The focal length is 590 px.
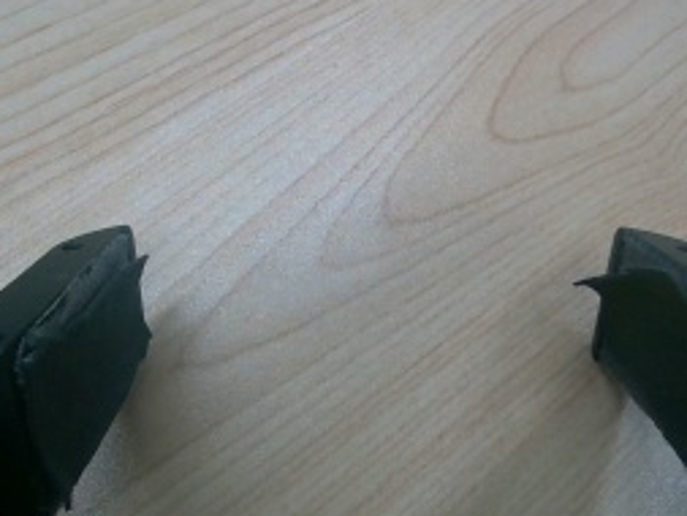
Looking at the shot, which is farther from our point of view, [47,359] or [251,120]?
[251,120]

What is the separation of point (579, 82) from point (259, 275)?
0.082m

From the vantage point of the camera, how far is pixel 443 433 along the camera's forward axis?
97 millimetres

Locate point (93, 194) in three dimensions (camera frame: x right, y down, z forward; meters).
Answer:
(-0.049, -0.013, 0.115)

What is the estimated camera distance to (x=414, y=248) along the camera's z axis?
4.39 inches

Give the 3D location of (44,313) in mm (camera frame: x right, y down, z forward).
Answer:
(-34, 6, 66)

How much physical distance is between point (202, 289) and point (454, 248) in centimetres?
4.7

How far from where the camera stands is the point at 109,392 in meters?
0.078

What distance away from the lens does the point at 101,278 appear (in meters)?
0.079

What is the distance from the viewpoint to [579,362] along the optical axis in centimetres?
10.4

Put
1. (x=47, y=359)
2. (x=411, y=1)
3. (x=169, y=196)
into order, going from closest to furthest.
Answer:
(x=47, y=359) → (x=169, y=196) → (x=411, y=1)

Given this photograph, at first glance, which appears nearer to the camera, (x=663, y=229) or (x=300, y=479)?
(x=300, y=479)

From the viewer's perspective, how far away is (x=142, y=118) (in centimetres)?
12.3

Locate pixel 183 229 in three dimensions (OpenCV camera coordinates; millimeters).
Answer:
(-31, -5, 112)

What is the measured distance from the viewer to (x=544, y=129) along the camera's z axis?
0.408 feet

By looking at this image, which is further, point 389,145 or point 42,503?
point 389,145

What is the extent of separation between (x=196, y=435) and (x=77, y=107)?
75 millimetres

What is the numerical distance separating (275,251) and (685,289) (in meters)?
0.066

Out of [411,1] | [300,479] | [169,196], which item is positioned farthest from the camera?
[411,1]

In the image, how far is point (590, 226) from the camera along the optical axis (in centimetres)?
11.5

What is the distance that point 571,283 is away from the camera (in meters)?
0.110

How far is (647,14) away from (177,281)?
0.402ft

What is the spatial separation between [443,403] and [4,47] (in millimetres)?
122
